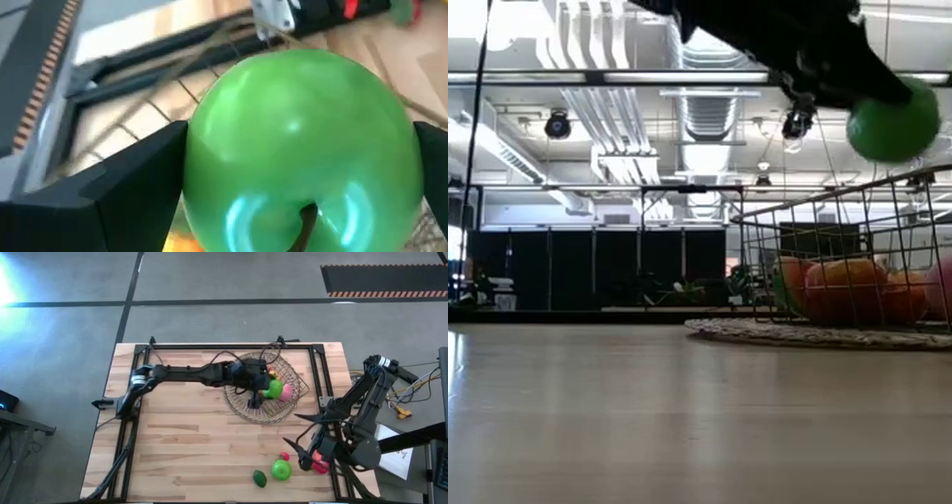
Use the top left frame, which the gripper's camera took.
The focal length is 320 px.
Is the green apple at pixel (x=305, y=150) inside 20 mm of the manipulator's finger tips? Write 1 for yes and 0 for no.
0
